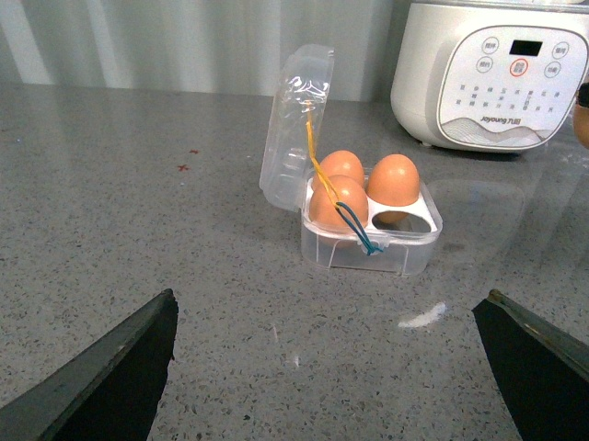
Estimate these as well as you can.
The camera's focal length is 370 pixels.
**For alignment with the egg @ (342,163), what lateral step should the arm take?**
2.9 cm right

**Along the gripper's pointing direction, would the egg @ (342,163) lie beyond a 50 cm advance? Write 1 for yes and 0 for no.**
0

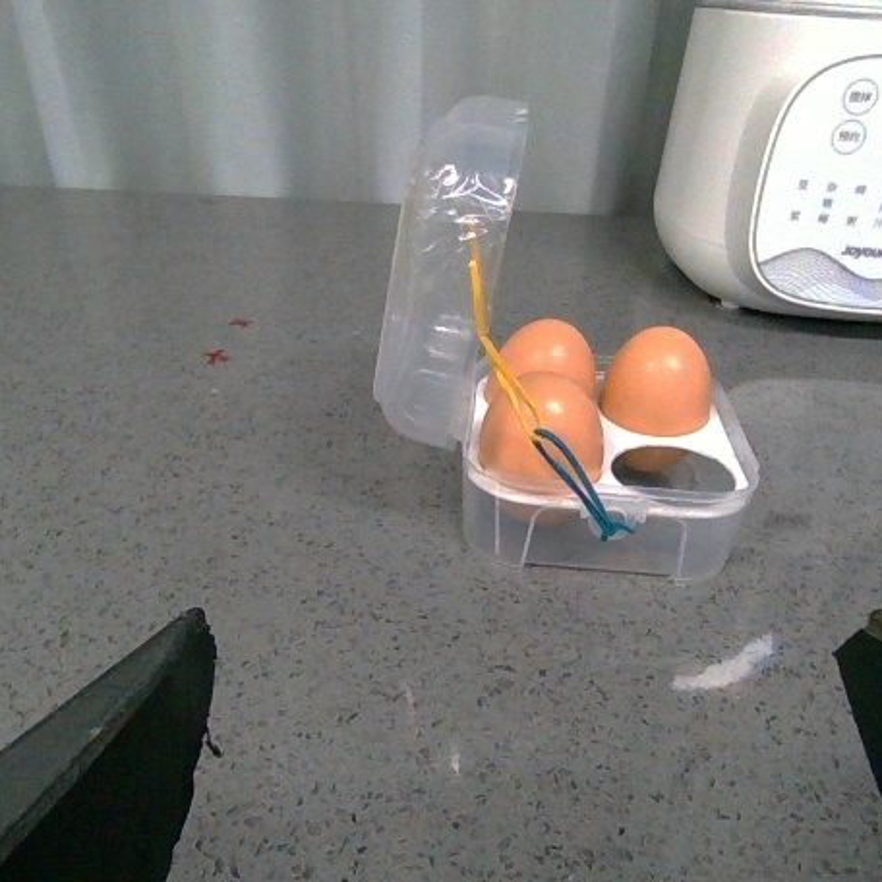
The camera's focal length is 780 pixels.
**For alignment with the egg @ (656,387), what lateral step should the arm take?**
6.3 cm right

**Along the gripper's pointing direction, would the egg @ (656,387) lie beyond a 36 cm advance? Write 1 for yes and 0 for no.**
0

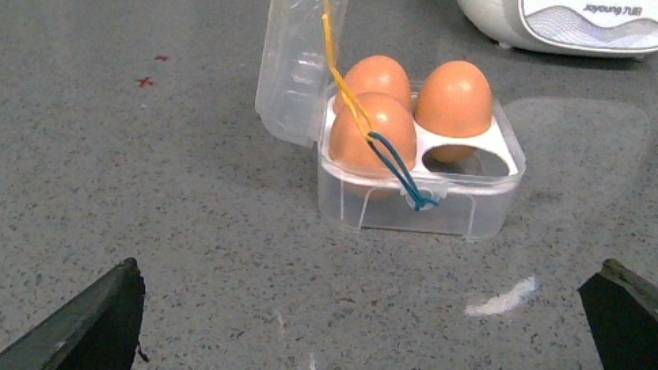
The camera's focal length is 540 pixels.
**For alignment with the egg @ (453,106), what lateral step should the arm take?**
6.3 cm right

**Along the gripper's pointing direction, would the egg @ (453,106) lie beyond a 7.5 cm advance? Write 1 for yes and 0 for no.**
1

